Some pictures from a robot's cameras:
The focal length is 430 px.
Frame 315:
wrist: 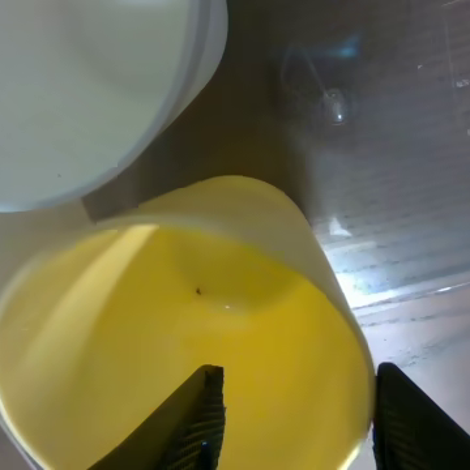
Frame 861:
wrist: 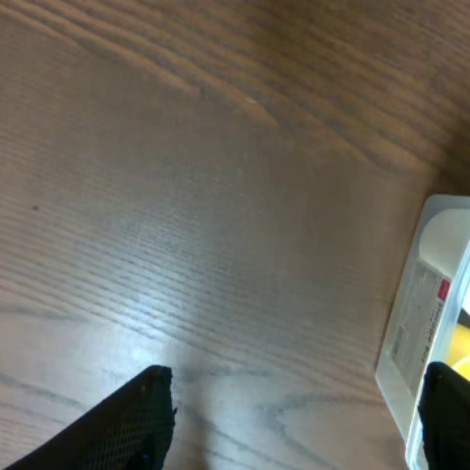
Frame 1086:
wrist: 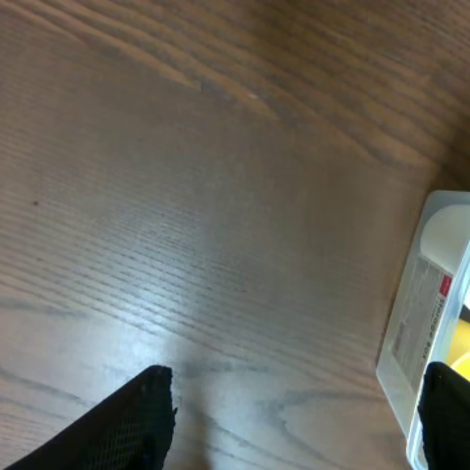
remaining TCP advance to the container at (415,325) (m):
0.161
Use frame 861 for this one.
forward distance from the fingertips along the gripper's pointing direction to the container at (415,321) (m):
0.168
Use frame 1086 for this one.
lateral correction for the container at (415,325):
right
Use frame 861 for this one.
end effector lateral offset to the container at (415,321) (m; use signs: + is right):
0.089
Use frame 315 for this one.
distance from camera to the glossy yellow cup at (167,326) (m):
0.145
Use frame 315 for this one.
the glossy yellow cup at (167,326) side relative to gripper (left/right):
left
